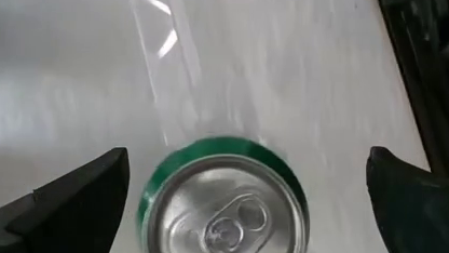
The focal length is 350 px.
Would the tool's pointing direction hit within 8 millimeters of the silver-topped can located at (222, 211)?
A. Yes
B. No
B
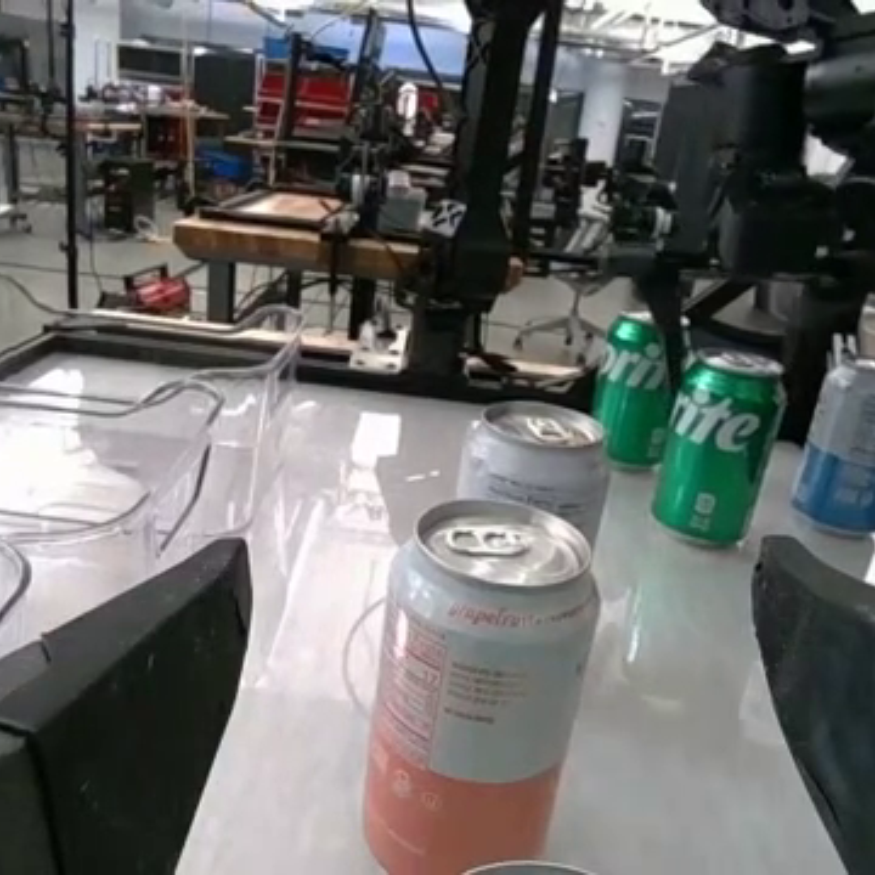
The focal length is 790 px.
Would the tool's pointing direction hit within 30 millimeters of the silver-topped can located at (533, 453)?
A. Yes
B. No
B
